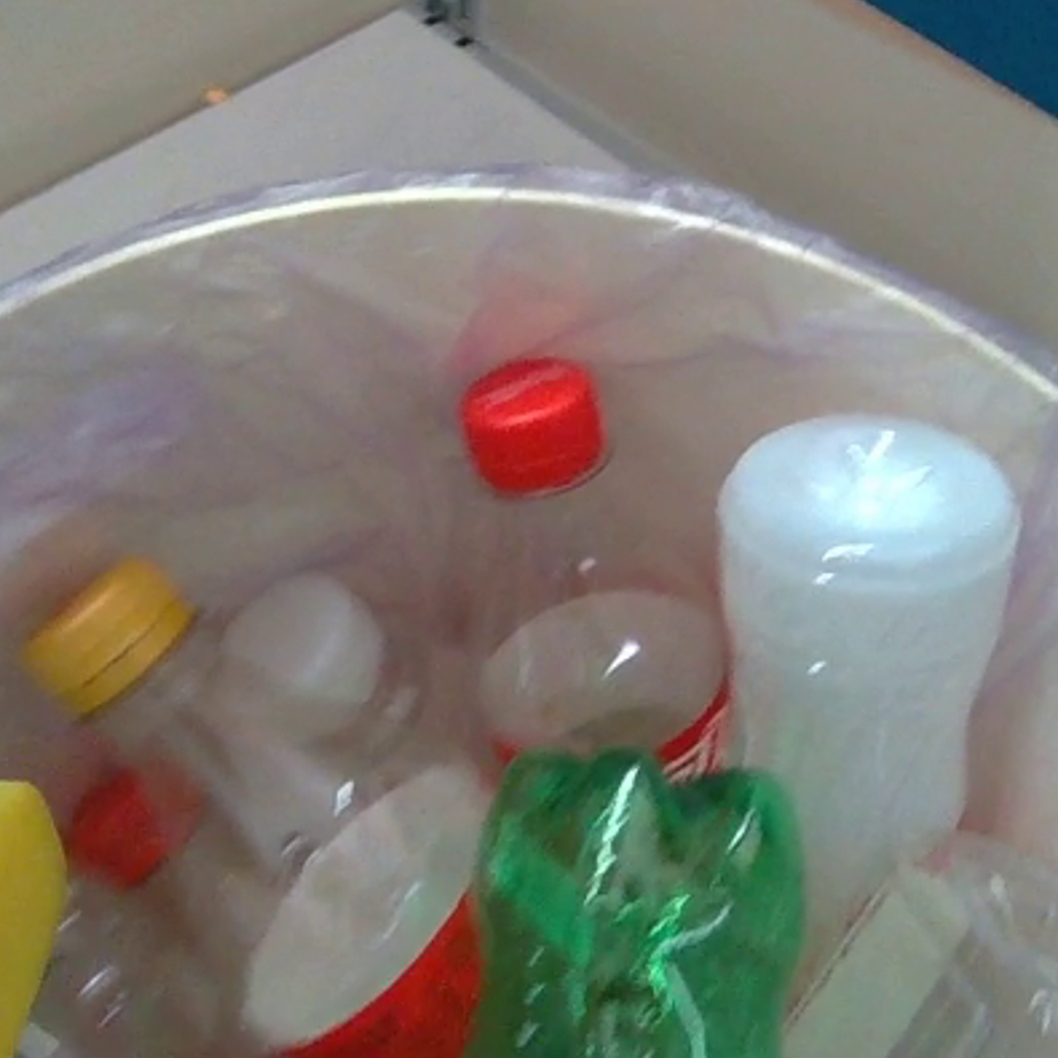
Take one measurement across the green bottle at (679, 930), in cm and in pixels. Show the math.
Actual size ≈ 5.8 cm
Endpoints: (481, 914), (799, 941)
Size in pixels = √((799 - 481)² + (941 - 914)²) = 319 px
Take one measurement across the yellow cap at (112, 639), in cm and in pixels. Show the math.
Actual size ≈ 1.9 cm
Endpoints: (76, 600), (143, 673)
Size in pixels = √((143 - 76)² + (673 - 600)²) = 99 px
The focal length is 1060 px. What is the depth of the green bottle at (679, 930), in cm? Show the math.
Distance = focal length · actual size / size in pixels = 1060 · 5.8 / 319 = 19.3 cm
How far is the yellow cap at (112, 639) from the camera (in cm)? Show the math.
Distance = focal length · actual size / size in pixels = 1060 · 1.9 / 99 = 20.3 cm
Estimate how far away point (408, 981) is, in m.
0.202
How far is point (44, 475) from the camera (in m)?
0.190
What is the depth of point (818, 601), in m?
0.193
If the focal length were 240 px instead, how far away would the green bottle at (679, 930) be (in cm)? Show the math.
Distance = focal length · actual size / size in pixels = 240 · 5.8 / 319 = 4.4 cm
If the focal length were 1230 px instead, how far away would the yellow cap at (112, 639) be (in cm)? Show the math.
Distance = focal length · actual size / size in pixels = 1230 · 1.9 / 99 = 23.6 cm
